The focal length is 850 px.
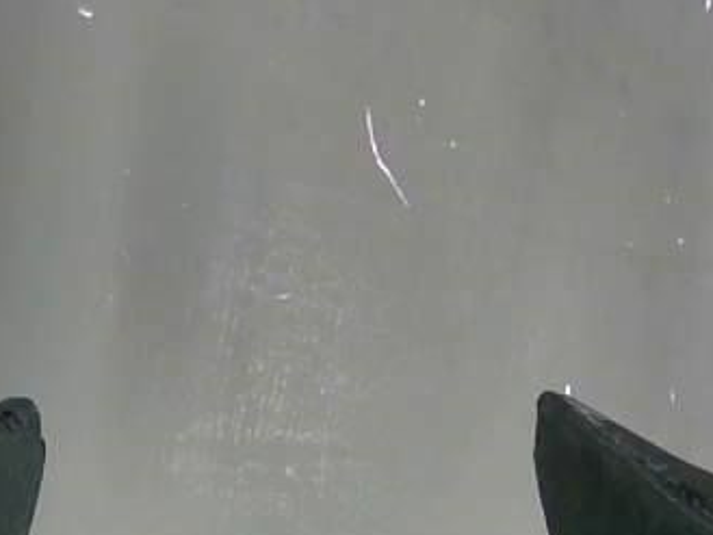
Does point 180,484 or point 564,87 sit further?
point 564,87

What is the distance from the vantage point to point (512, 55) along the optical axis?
35.5 cm

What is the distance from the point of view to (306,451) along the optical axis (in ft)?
1.06

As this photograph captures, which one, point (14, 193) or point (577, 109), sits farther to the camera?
point (577, 109)

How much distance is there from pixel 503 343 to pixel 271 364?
105mm

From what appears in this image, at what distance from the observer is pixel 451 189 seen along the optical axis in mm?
345

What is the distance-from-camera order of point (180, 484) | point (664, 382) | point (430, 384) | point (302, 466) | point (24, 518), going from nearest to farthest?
1. point (24, 518)
2. point (180, 484)
3. point (302, 466)
4. point (430, 384)
5. point (664, 382)

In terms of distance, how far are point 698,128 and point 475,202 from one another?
0.12 m

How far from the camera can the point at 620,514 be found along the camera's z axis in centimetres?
11.2

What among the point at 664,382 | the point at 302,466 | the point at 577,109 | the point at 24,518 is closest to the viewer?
the point at 24,518

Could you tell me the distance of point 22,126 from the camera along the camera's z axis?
0.27m

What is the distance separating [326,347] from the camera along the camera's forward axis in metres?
0.33

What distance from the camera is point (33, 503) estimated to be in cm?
13.9

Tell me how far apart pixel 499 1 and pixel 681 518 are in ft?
0.95

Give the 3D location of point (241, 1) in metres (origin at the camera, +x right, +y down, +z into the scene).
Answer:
(-0.041, -0.094, 0.301)

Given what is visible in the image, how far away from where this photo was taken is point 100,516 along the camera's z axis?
0.29 metres

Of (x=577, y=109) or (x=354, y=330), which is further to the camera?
(x=577, y=109)

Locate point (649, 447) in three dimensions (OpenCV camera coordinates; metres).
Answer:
(0.040, 0.025, 0.119)

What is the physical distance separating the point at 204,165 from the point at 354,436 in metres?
0.12

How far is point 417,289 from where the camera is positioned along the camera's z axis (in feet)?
1.12

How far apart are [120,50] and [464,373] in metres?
0.18

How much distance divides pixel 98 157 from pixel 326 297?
0.10 meters

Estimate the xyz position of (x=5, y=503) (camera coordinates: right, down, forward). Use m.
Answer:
(-0.054, 0.036, 0.124)
